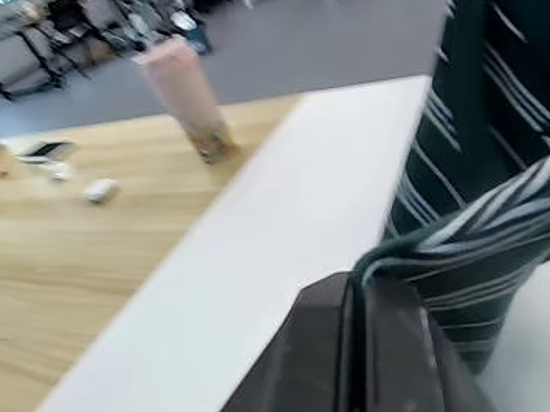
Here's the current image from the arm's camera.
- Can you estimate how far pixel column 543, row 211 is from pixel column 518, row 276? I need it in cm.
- 2.5 centimetres.
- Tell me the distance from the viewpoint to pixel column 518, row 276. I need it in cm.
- 10.6 centimetres.
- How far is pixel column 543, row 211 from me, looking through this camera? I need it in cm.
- 8.8 centimetres.
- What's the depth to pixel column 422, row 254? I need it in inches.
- 3.6 inches.
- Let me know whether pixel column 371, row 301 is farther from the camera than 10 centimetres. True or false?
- False.
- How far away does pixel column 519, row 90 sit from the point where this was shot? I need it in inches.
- 6.3 inches.
